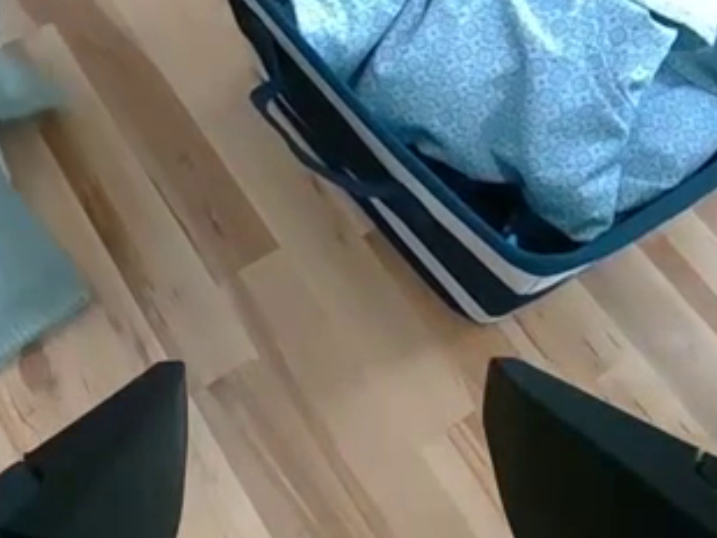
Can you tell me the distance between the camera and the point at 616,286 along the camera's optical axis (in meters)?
0.451

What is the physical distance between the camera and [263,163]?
46.7cm

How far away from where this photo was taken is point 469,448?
40.7 cm

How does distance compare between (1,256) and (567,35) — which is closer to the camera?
(567,35)

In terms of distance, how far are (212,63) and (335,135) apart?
0.488ft

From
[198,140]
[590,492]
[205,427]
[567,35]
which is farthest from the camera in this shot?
[198,140]

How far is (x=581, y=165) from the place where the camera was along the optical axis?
37.4cm

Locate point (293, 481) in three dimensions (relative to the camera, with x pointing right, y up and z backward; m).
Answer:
(-0.035, -0.111, -0.392)

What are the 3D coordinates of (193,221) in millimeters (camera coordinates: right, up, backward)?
(-100, 29, -447)

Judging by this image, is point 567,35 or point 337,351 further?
point 337,351

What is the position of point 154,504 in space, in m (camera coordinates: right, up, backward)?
(-0.023, -0.026, -0.082)

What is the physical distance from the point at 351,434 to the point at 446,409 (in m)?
0.053

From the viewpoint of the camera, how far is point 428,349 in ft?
1.401

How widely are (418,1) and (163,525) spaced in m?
0.325

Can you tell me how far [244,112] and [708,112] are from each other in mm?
265

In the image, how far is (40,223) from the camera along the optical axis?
431 millimetres

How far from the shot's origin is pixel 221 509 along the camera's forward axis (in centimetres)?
38.2

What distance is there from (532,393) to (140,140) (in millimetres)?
418

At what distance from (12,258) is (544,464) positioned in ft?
1.301

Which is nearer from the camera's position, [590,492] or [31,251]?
[590,492]

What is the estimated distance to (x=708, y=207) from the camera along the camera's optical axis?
478mm

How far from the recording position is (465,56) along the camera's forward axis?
1.196 feet

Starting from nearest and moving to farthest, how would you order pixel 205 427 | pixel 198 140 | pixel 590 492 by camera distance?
pixel 590 492 < pixel 205 427 < pixel 198 140
